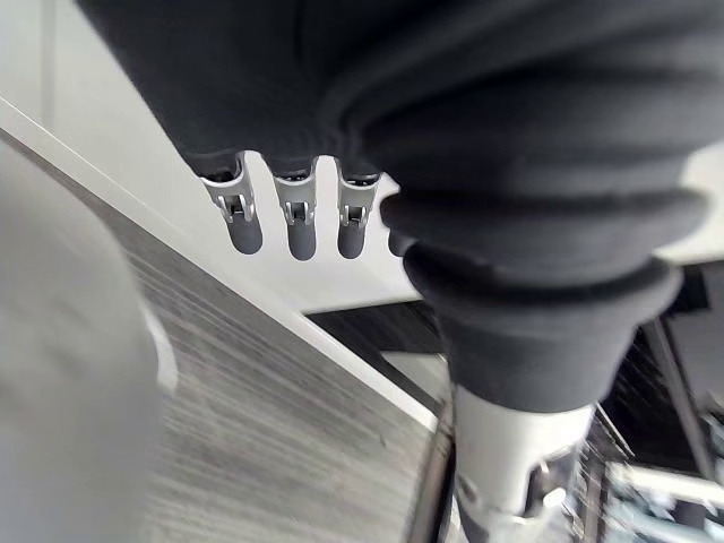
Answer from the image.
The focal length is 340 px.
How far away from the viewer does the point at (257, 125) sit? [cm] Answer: About 7.6 cm from the camera.
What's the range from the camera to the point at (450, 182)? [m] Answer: Looks like 0.067 m.
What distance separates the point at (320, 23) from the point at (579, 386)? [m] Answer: Approximately 0.084 m.
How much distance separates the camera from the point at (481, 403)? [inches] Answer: About 3.5 in from the camera.
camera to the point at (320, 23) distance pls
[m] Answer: 0.043 m or so.
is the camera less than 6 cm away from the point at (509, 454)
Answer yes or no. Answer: no
